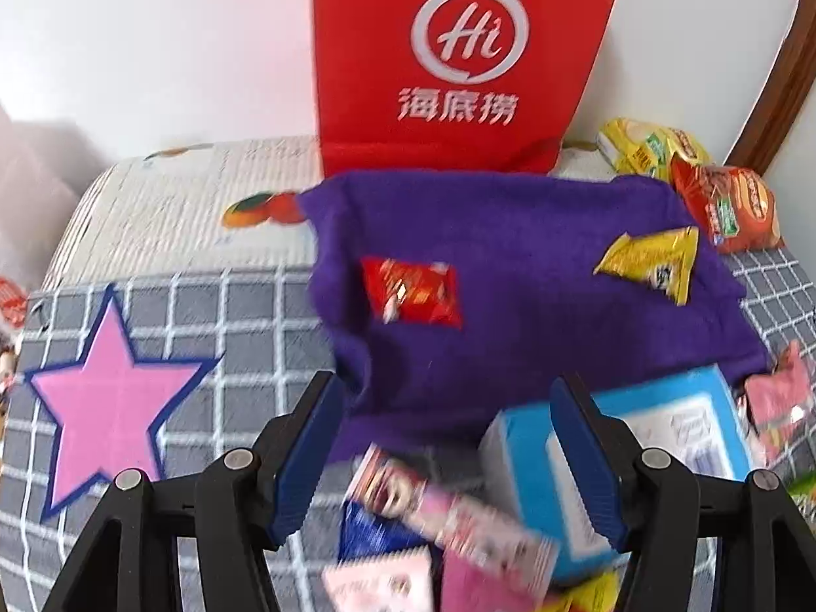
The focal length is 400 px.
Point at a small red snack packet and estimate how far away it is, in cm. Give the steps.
Location: (400, 289)
Edges: (365, 289), (456, 295)
Size in the image = √((456 − 365)² + (295 − 289)²) = 91 px
True size ≈ 6.4 cm
Distance = focal length × true size / size in the image = 400 × 6.4 / 91 = 28.1 cm
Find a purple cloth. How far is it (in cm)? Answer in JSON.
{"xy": [524, 242], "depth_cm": 33.8}
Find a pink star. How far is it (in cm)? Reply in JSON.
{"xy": [134, 389], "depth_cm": 20.4}
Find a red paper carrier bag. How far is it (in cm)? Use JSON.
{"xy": [462, 2], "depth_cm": 23.2}
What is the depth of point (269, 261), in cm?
29.2
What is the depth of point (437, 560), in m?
0.164
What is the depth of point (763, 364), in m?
0.253
